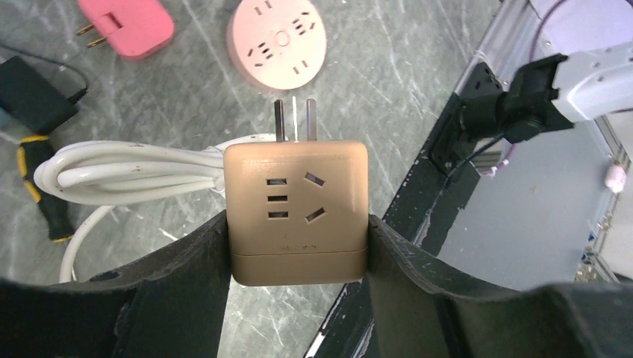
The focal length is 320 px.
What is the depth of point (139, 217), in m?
0.296
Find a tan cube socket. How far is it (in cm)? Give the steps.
Pixel: (297, 190)
Edges: (295, 141), (300, 284)
Size in the image = √((300 − 295)² + (284 − 141)²) = 143 px
Real size ≈ 5.6 cm
Distance = focal length × real size ÷ size in the image = 320 × 5.6 ÷ 143 = 12.5 cm
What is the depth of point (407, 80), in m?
0.449
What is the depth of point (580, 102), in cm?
33.8
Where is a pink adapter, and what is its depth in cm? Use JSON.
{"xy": [133, 22], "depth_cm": 27.9}
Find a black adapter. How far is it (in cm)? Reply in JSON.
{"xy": [33, 102], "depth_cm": 24.1}
